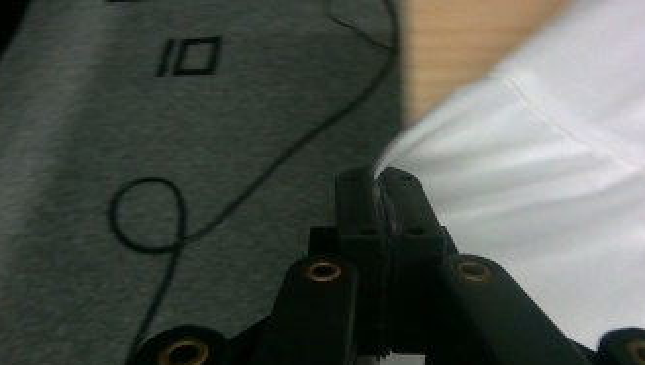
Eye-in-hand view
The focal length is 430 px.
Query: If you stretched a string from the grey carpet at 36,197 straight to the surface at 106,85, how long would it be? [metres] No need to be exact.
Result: 0.31 metres.
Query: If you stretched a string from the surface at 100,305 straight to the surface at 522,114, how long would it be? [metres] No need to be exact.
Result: 0.83 metres.
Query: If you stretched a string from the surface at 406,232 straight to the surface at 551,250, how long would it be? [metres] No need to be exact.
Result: 0.09 metres.
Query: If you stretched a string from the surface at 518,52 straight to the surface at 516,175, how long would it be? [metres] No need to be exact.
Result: 0.06 metres.
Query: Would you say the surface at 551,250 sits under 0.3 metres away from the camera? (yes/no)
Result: Yes.
